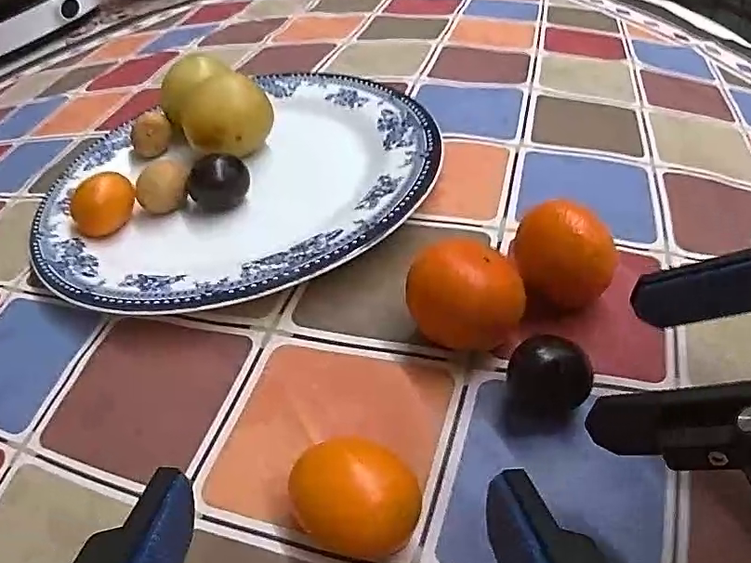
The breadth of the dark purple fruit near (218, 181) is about 3.0 cm.
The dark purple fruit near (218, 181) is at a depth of 25.6 cm.
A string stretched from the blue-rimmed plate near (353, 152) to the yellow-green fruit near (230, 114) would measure 6.7 cm.
